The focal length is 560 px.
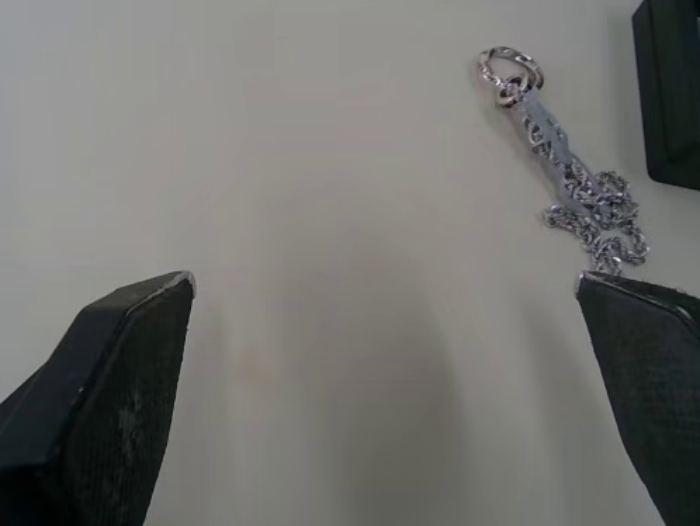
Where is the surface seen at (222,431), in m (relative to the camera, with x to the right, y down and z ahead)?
(-0.026, 0.034, 0.114)

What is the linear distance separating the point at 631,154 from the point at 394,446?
11.0cm

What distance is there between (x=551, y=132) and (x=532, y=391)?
74mm

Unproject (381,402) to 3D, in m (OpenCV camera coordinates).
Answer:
(0.007, 0.030, 0.122)

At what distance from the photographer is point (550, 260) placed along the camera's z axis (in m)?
0.14

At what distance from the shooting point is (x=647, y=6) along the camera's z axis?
177mm

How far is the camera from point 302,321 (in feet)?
0.42

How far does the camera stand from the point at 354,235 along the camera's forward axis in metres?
0.14

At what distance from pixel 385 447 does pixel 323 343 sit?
0.084 feet

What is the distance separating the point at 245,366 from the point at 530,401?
64 mm

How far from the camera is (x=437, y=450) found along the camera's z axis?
120 mm

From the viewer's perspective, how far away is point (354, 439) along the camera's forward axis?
0.388 ft

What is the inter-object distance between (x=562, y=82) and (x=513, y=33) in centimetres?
2.3

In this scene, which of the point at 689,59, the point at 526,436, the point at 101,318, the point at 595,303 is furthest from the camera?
the point at 689,59

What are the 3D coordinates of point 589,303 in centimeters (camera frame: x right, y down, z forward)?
(4.2, 0.7, 9.7)

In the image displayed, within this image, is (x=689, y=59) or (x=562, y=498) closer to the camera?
(x=562, y=498)

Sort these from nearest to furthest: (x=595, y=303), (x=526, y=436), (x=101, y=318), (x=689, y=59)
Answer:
(x=101, y=318) → (x=595, y=303) → (x=526, y=436) → (x=689, y=59)

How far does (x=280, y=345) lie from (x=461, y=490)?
49mm

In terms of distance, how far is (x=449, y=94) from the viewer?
0.527 feet

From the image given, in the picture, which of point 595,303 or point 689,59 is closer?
point 595,303

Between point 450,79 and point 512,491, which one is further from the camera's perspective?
point 450,79

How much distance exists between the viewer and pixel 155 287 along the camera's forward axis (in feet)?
0.28

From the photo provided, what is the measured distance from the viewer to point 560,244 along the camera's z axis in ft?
0.48
